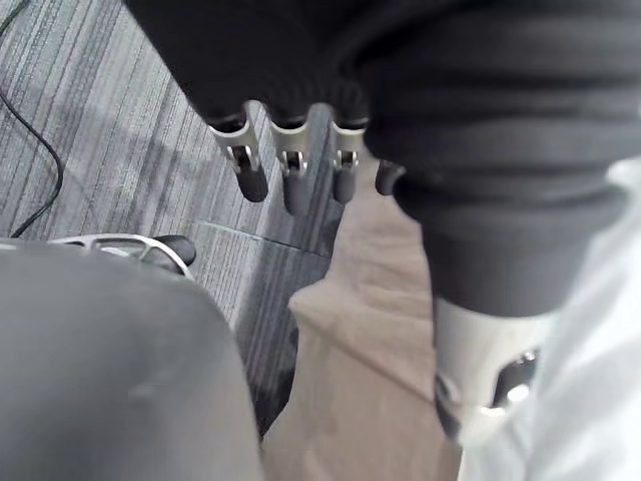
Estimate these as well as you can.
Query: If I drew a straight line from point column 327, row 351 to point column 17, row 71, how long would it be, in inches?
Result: roughly 24.0in
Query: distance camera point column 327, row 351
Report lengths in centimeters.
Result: roughly 37.1cm
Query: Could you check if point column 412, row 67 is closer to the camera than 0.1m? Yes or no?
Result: yes
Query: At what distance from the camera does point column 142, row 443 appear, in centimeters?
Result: roughly 11.4cm
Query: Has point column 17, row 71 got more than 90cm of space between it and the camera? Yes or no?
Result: no
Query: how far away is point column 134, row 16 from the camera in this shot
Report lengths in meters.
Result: roughly 0.061m
